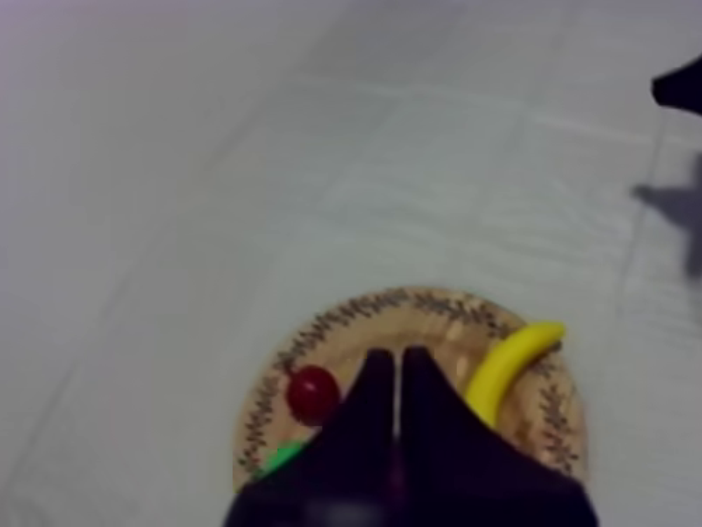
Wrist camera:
* **the banana located at (514, 367) camera depth:** 0.45 m
* **the small red fruit located at (313, 394) camera depth:** 0.48 m
* **the spot at pixel (638, 138) camera depth:** 0.58 m
